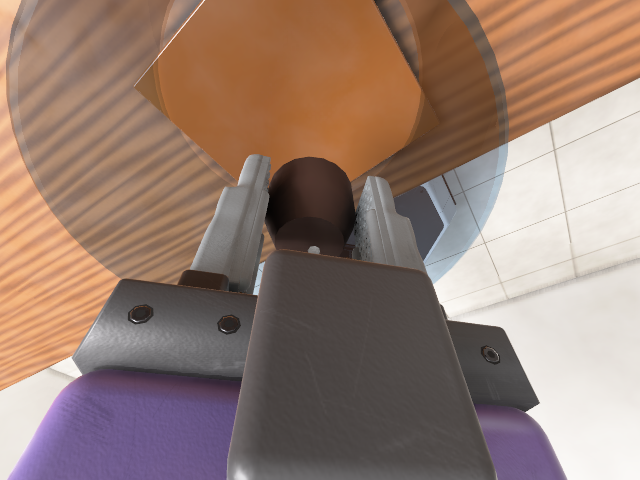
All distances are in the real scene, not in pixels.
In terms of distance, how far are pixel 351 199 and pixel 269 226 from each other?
0.04 m

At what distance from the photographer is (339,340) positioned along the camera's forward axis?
1.77 inches

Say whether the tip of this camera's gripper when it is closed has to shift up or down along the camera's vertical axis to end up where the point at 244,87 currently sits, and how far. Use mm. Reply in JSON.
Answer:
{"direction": "up", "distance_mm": 76}

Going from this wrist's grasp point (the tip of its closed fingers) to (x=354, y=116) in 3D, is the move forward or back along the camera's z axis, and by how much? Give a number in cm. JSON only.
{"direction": "forward", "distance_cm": 6.6}

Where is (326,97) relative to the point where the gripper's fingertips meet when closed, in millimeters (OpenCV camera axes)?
(7, -72, 57)

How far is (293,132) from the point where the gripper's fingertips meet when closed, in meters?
0.09

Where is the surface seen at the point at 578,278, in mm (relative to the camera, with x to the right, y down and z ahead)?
(1188, 177, 1459)

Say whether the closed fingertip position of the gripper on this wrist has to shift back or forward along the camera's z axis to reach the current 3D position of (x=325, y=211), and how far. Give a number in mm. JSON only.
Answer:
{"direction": "back", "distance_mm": 19}

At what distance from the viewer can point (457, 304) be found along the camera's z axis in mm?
1610

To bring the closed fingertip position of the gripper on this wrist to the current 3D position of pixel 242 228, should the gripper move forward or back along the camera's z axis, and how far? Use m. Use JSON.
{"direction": "back", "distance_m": 0.051}

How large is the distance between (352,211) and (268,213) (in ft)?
0.13

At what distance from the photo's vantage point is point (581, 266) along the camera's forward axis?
1418 mm

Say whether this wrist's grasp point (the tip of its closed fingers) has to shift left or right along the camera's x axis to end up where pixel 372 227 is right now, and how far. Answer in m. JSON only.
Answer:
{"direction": "right", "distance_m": 0.023}

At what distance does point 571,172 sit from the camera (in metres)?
1.10

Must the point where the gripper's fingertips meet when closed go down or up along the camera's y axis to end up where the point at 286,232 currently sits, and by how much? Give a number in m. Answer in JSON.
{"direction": "down", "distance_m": 0.021}

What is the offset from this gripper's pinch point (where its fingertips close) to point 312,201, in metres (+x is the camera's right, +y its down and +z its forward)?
(-0.001, 0.008, -0.018)

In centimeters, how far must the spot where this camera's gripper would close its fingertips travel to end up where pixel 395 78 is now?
10.7

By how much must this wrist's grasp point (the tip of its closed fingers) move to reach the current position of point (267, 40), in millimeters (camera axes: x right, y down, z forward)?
(-29, -96, 35)

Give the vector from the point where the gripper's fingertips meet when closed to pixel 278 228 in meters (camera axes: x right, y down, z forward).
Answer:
(-0.016, 0.019, -0.017)

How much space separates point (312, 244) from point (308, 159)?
4.4 cm
